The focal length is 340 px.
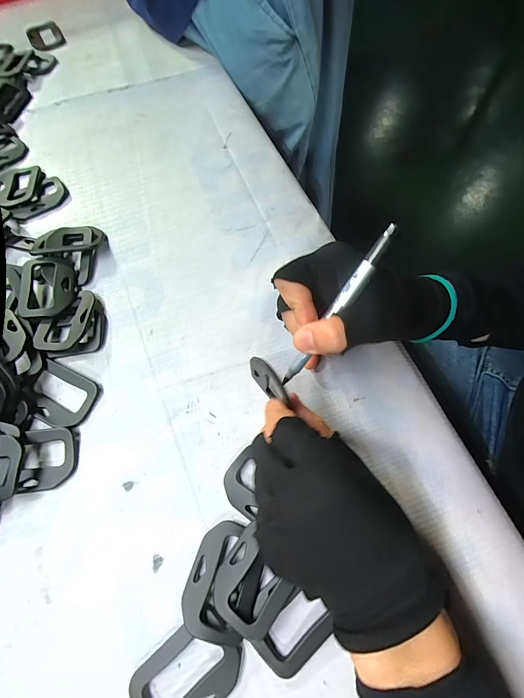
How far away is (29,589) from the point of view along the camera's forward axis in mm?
213

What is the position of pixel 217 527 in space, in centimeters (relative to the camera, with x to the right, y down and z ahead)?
(-2.9, 11.6, 22.0)

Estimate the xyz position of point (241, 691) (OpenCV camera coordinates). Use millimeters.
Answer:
(-11, 191, 189)

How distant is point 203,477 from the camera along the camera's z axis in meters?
0.235

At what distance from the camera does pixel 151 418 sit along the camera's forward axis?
0.253 meters

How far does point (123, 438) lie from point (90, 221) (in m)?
0.217

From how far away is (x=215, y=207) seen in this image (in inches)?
13.04

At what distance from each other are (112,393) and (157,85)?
0.384 m

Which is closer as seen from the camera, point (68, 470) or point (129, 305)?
point (68, 470)

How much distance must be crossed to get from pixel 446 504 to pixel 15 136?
544 mm

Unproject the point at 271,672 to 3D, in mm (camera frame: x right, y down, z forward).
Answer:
(5, 183, 191)

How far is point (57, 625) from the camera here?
0.673 feet

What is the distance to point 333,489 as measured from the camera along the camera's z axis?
0.158 metres

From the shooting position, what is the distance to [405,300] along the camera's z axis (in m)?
0.227

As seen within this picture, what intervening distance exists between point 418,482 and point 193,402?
16.8 cm

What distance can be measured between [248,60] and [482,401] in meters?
0.491

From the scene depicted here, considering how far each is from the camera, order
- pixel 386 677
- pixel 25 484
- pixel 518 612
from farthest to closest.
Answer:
1. pixel 25 484
2. pixel 518 612
3. pixel 386 677

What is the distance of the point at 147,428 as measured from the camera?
25.1cm

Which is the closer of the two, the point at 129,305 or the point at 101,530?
the point at 101,530

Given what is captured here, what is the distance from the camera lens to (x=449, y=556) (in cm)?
21.3

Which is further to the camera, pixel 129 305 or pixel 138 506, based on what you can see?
pixel 129 305

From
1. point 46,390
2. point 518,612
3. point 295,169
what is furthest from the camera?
point 295,169

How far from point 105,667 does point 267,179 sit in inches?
15.79
